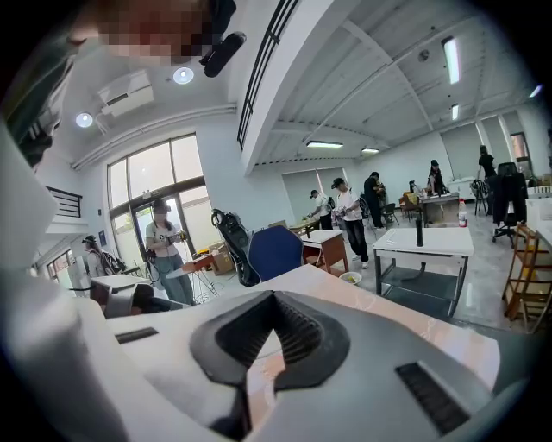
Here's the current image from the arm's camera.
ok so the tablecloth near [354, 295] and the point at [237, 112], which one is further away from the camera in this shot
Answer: The point at [237, 112].
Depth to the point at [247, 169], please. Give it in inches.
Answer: Around 128.4 inches.
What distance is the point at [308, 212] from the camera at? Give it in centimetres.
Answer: Around 444.4 centimetres.
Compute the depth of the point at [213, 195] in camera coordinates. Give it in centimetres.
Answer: Around 337.2 centimetres.
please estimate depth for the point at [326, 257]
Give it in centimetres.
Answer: Around 148.9 centimetres.
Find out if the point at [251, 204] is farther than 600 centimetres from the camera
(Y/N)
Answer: N.
